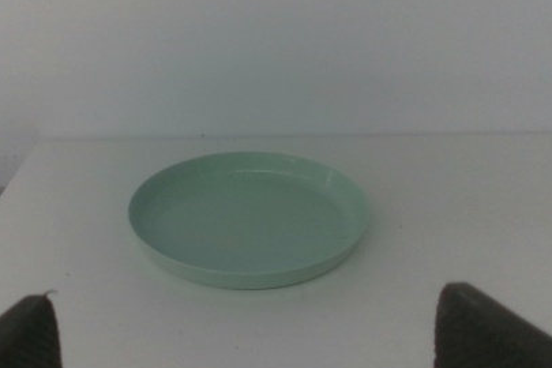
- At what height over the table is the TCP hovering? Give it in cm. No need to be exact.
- The tips are 17 cm up.
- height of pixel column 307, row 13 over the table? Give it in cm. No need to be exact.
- Its height is 12 cm.
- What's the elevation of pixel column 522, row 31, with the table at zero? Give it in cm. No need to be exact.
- It's 10 cm up.
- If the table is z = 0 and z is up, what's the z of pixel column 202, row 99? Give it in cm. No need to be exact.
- It's 4 cm up.
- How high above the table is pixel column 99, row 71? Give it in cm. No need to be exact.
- Its height is 7 cm.
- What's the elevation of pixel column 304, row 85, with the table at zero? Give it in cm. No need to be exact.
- Its height is 5 cm.
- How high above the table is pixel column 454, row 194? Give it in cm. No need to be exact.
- It's 0 cm up.
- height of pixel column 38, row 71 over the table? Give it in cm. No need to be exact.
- Its height is 7 cm.
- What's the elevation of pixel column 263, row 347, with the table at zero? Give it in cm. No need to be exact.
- It's 0 cm up.
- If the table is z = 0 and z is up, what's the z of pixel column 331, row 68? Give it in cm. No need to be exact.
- Its height is 7 cm.
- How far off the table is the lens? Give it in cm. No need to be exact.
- The camera is at 25 cm.
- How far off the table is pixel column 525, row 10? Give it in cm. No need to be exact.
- It's 12 cm up.
